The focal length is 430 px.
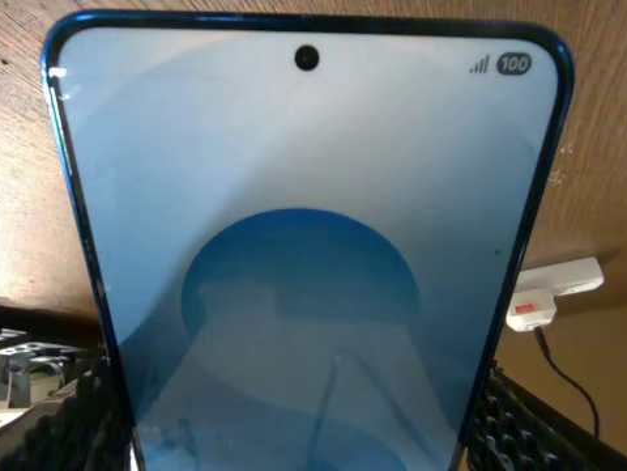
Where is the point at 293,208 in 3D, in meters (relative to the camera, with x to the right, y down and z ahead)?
(-0.003, -0.004, 0.069)

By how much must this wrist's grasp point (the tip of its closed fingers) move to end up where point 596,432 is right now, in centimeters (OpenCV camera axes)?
(47.8, 29.7, 61.7)

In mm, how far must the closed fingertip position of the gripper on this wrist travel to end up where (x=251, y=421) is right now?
14

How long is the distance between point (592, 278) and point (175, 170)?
509mm

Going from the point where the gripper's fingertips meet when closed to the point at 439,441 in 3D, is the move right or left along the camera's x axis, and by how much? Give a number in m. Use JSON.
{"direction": "right", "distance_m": 0.029}

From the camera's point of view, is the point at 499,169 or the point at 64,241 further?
the point at 64,241

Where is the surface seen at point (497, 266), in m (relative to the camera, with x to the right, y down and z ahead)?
(0.032, 0.005, 0.073)

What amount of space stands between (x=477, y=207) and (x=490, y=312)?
21 mm

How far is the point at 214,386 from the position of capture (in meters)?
0.085

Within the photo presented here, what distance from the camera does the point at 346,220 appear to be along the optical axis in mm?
70

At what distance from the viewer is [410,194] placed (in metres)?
0.068

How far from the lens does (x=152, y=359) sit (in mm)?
82

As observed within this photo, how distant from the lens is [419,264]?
0.240ft

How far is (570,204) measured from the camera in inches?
12.68

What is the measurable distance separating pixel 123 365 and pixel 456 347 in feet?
0.213

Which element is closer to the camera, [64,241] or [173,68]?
[173,68]

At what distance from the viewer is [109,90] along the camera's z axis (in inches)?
2.41

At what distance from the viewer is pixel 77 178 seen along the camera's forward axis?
0.219 feet

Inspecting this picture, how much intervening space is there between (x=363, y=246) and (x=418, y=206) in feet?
0.037

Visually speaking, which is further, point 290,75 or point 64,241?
point 64,241

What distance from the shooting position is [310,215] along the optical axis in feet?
0.228

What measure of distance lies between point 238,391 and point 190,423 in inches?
0.57

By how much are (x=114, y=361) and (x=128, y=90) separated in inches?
2.06

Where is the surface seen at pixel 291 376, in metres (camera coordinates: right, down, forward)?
(-0.004, 0.028, 0.083)

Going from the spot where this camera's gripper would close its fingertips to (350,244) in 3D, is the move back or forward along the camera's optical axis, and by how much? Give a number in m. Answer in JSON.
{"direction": "back", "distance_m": 0.024}
